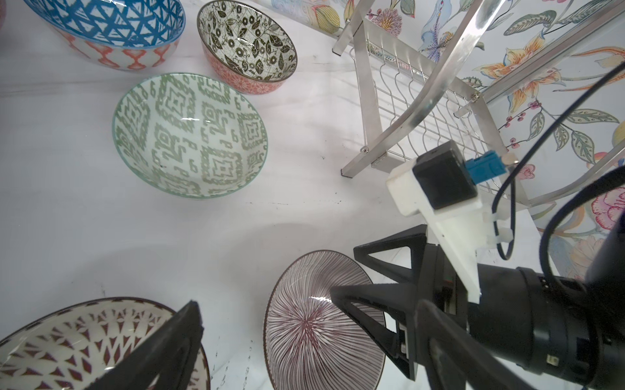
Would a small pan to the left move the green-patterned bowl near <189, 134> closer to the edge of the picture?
no
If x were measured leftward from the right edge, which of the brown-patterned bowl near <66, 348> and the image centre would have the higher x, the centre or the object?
the object
